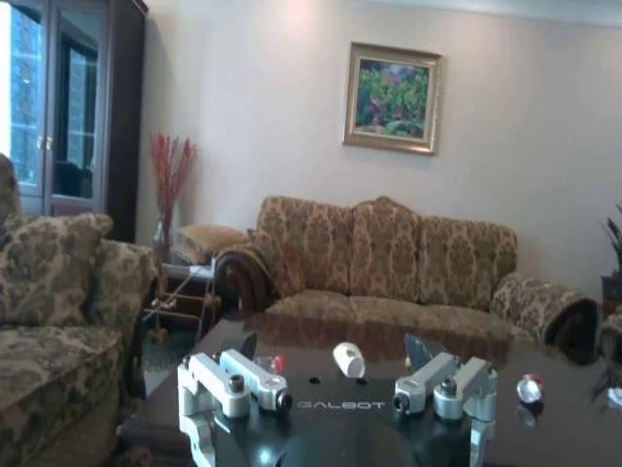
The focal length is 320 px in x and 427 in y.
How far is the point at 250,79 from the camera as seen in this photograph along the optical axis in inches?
110.34

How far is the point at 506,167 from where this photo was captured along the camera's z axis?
108.56 inches

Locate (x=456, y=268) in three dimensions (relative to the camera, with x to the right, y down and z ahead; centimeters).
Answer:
(110.2, 19.8, 242.5)

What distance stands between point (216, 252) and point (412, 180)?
1.72m

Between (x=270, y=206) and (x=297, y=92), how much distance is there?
84.7 cm

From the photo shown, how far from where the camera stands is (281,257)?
82.55 inches

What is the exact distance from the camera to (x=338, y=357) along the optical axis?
0.96 meters

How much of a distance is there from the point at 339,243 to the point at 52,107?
2.33 meters

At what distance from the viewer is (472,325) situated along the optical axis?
1.92m

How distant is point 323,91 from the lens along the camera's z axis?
2791mm

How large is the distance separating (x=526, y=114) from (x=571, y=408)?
2.46 metres

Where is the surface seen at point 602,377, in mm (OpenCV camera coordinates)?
(1078, 403, 1165)

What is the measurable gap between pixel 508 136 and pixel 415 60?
96.3 cm

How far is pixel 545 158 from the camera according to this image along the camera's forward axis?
2.75 meters

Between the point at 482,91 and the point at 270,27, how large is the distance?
75.29 inches

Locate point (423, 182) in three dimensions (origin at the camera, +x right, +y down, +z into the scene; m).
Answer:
(0.970, -0.341, 2.787)

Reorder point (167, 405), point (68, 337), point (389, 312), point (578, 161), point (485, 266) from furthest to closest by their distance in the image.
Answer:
point (578, 161)
point (485, 266)
point (389, 312)
point (68, 337)
point (167, 405)

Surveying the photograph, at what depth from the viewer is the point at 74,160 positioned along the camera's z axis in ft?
8.07

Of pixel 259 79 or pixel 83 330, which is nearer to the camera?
pixel 83 330

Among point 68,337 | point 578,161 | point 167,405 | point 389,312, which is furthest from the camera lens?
point 578,161

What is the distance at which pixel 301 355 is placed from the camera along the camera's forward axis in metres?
1.05

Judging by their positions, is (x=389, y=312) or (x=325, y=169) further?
(x=325, y=169)

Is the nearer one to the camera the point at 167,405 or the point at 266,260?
the point at 167,405
